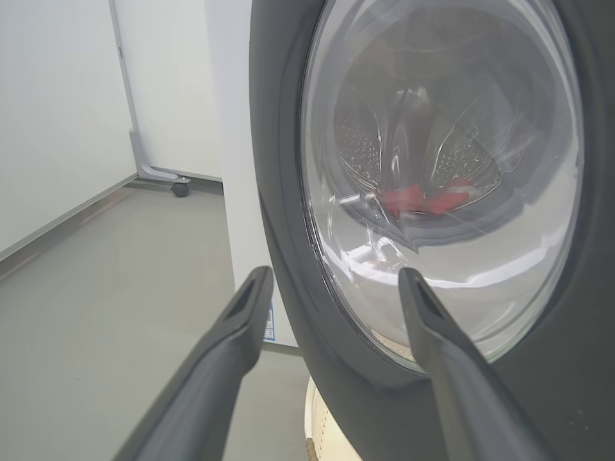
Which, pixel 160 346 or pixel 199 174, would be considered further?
pixel 199 174

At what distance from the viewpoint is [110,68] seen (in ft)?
2.61

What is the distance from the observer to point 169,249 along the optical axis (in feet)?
2.87

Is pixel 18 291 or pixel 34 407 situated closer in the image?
pixel 34 407

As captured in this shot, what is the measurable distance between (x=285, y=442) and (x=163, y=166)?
0.80 m

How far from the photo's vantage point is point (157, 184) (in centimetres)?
98.9

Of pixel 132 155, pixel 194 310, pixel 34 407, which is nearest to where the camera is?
pixel 34 407

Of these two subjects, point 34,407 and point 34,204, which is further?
point 34,204

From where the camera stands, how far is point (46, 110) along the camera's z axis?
707 millimetres

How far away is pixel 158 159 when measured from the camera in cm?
95.0

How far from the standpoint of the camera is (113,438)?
1.586ft

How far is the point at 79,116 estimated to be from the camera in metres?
0.77

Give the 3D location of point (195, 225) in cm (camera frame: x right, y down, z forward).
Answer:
(-33.2, -1.4, 97.1)

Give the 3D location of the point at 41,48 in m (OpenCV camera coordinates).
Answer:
(-0.544, -0.373, 0.656)

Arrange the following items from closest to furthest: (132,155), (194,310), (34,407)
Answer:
(34,407)
(194,310)
(132,155)

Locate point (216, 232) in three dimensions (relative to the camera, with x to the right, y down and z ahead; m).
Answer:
(-0.263, 0.007, 0.950)

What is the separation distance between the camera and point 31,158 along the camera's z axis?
0.71 meters

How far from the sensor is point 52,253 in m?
0.85

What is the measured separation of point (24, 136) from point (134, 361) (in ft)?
1.73

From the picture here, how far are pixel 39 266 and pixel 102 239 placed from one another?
0.15 metres

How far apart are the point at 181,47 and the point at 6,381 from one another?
74.6 cm

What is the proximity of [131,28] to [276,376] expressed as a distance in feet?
2.78

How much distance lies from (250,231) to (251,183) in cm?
8.1
